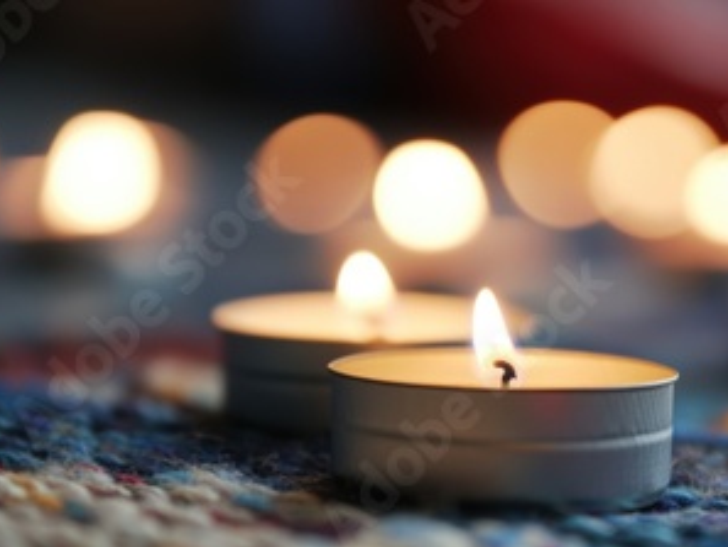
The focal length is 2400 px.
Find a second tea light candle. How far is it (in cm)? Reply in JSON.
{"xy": [319, 337], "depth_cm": 29.8}
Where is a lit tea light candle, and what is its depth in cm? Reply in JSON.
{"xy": [503, 423], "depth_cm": 25.7}
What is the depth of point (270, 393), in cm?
30.1
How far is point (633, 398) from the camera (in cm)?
26.2
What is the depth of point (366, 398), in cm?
26.2
